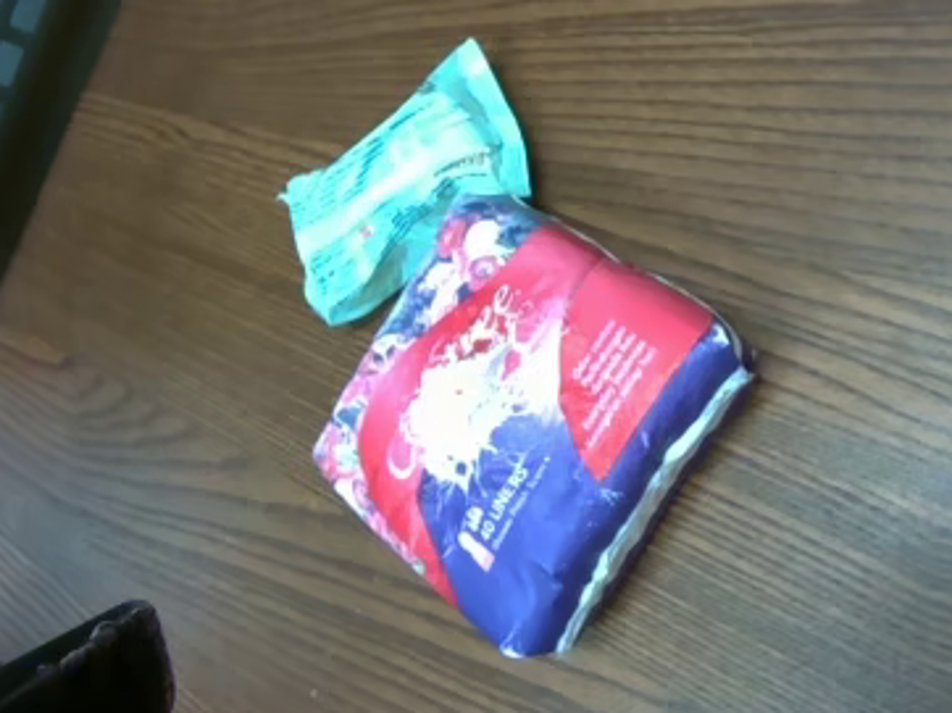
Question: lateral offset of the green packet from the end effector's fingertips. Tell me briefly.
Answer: Probably 0.059 m to the left.

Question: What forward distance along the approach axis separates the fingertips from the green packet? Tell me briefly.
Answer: About 0.286 m.

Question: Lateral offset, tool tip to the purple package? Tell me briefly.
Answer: Roughly 0.011 m to the left.

